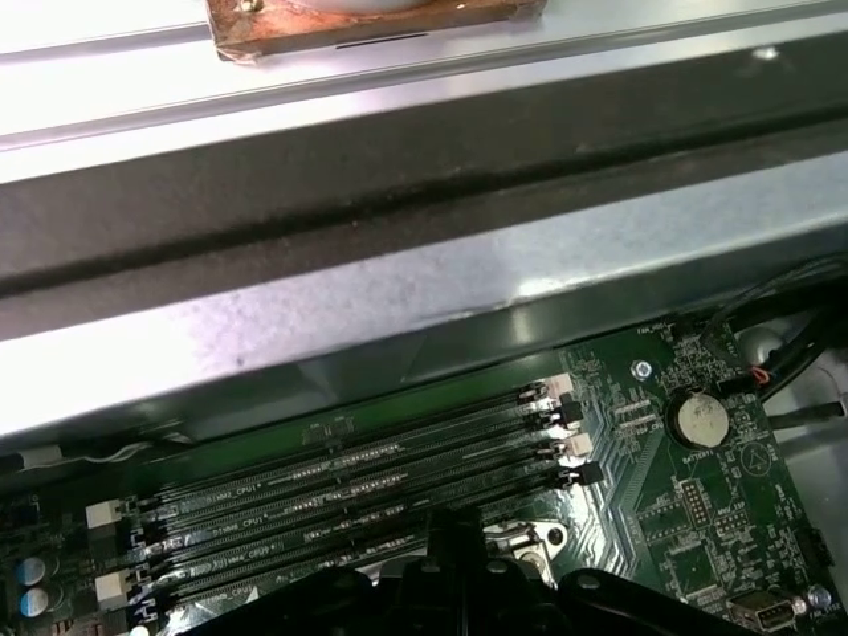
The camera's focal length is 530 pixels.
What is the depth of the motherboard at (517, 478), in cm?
19.0
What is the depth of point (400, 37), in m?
0.249
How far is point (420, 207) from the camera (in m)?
0.043
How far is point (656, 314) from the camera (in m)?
0.202
